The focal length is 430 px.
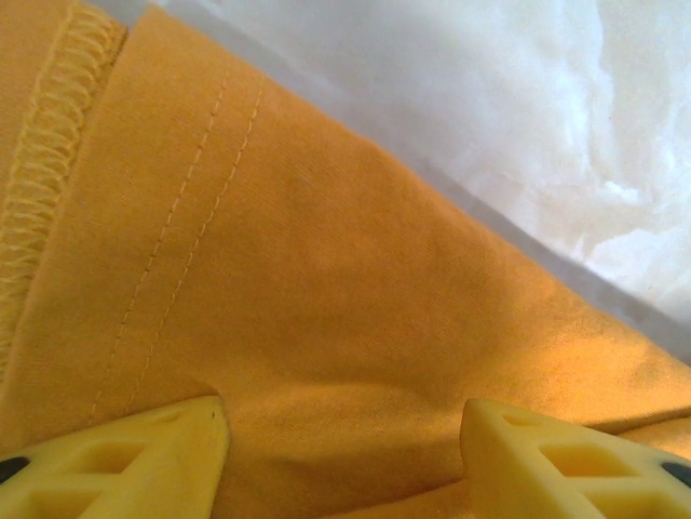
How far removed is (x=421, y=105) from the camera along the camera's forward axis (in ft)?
0.332

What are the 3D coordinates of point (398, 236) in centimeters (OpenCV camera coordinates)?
(1.4, -0.6, 9.6)

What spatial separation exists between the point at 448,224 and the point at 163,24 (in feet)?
0.237

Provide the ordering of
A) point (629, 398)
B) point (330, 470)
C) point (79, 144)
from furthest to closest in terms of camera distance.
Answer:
point (629, 398), point (330, 470), point (79, 144)

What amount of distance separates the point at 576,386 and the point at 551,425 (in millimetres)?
52

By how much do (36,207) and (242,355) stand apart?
0.157 feet

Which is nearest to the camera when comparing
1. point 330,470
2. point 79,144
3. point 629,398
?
point 79,144

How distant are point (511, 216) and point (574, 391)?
0.054m

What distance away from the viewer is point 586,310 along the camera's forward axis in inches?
4.59

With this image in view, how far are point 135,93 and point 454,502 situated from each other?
117 millimetres

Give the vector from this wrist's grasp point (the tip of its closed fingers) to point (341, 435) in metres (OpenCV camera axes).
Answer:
(0.000, 0.006, 0.005)

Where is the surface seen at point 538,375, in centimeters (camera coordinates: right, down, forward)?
(5.4, 3.1, 11.5)

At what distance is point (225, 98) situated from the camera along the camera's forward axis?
0.082 meters

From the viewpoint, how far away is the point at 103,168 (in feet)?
0.255

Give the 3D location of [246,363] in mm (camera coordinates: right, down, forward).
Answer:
(-20, 22, 92)

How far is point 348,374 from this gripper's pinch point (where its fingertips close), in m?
0.010

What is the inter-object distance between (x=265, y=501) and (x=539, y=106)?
121 mm

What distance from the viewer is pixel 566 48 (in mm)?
112

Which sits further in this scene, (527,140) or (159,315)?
(527,140)

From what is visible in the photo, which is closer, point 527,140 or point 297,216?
point 297,216

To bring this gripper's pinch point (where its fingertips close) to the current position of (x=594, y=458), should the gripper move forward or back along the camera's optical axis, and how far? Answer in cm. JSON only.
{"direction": "back", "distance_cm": 2.4}

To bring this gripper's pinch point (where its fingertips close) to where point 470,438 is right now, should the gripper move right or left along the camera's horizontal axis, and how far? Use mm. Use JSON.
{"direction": "right", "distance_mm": 26}

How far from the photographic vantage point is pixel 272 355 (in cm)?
9.3

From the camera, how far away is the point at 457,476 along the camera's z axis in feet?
0.364

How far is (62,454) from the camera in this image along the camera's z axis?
0.216 ft

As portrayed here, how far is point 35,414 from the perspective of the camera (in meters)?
0.080

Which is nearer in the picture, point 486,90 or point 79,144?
point 79,144
